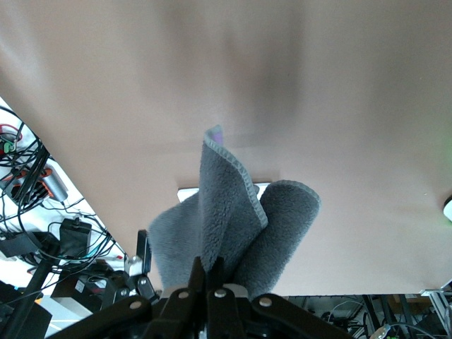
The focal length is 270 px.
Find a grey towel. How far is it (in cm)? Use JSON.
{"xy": [223, 222], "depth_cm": 15.1}
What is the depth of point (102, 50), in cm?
43.4
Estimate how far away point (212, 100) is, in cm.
49.3
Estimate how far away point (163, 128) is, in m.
0.54
